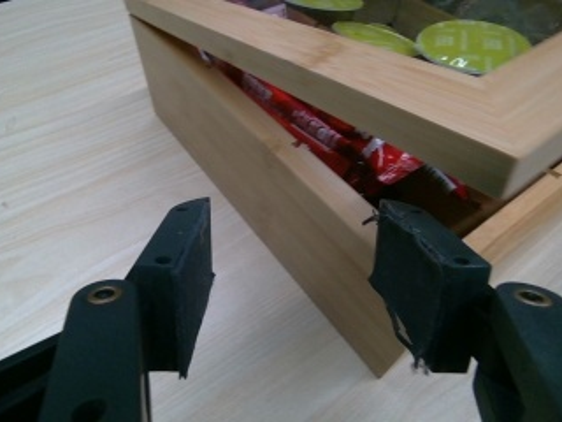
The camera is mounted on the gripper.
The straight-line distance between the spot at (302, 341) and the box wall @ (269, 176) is 7.9 cm.
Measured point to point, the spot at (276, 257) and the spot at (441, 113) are 13.9 cm apart.
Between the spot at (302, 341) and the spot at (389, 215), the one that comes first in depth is the spot at (389, 215).
